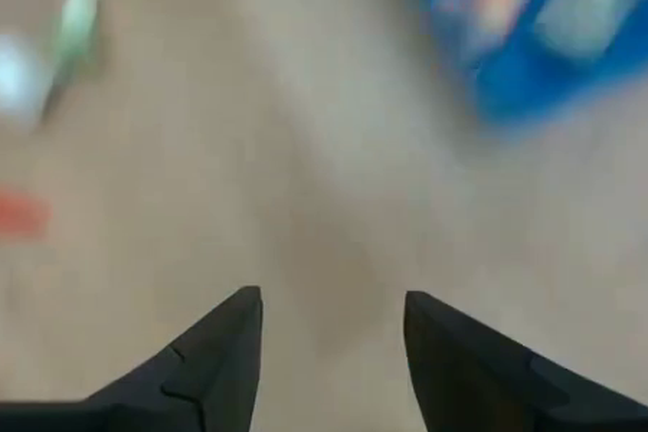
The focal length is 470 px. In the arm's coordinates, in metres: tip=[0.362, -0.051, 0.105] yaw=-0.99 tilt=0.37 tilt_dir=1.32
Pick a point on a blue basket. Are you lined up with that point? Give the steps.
Blue basket: pixel (566, 23)
Spot straight below the gripper: (380, 247)
Error right in the image ≈ 0.069 m
Error up in the image ≈ 0.089 m
Image right, in the arm's axes = (cos(yaw), sin(yaw)) = (cos(-0.99), sin(-0.99)) = (0.549, -0.836)
Image up, in the arm's axes = (-sin(yaw), cos(yaw)) = (0.836, 0.549)
Move = error right × image right + error up × image up = 0.069 × (0.549, -0.836) + 0.089 × (0.836, 0.549) = (0.112, -0.009) m
Target = tip + move = (0.362, -0.051) + (0.112, -0.009) = (0.474, -0.060) m
Distance to move = √(0.112² + (-0.009)²) = 0.112 m
Lined up (within 0.02 m)? 0.112 ≥ 0.02, so no
